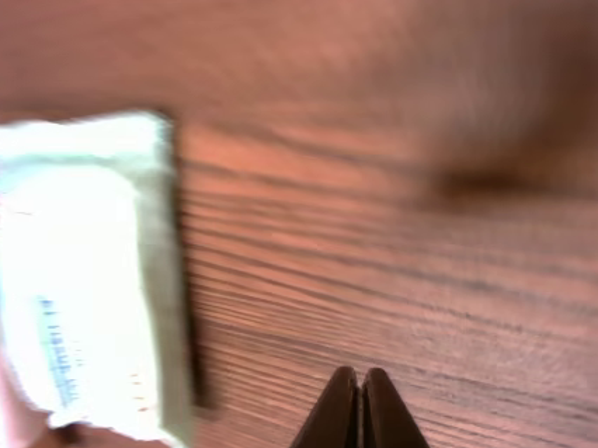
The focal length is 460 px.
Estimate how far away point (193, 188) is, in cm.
14.8
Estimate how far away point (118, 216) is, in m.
0.137
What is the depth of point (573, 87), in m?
0.100
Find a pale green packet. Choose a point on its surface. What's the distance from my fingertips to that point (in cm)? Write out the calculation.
Where the fingertips would meet: pixel (357, 392), depth ≈ 9.5 cm
Pale green packet: pixel (79, 235), depth ≈ 14.2 cm
Ahead = object depth - fingertip depth = 14.2 - 9.5 = 4.7 cm
Right of the fingertips ≈ -8.7 cm
Down from the fingertips ≈ -3.2 cm
Distance = √(ahead² + right² + down²) = √(4.7² + (-8.7)² + (-3.2)²) = 10.4 cm
